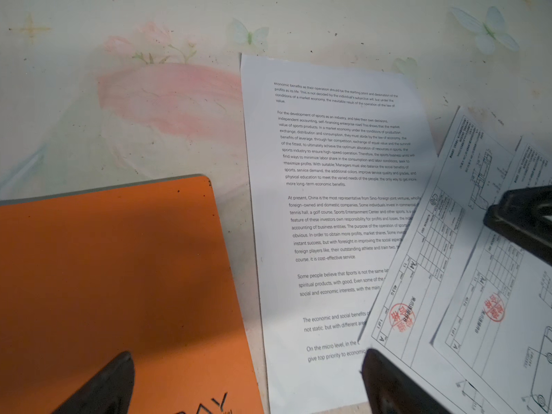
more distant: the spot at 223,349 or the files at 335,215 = the files at 335,215
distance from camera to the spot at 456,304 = 8.8 inches
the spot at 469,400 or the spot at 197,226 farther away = the spot at 469,400
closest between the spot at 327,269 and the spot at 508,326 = the spot at 327,269
